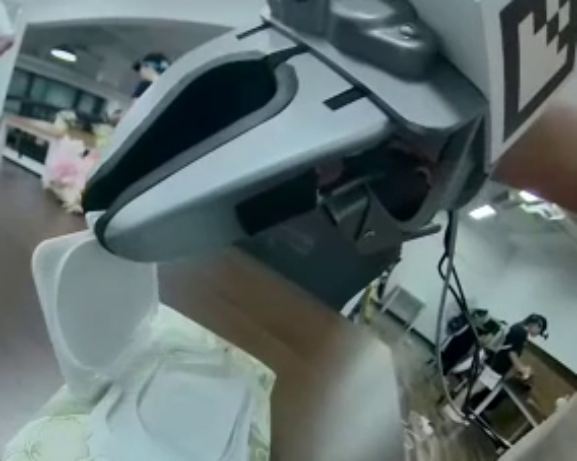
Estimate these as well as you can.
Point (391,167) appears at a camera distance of 119 mm.
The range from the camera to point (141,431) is 87 mm.
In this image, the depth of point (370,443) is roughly 303 mm.
